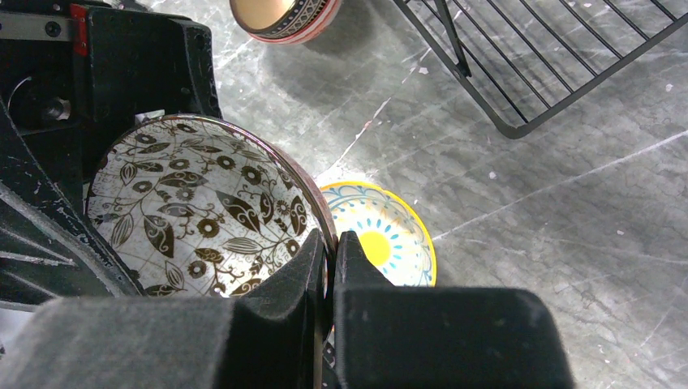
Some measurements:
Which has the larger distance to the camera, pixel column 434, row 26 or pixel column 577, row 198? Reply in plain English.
That's pixel column 434, row 26.

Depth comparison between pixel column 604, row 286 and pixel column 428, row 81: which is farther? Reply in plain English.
I think pixel column 428, row 81.

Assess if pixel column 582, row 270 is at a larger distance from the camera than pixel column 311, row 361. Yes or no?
Yes.

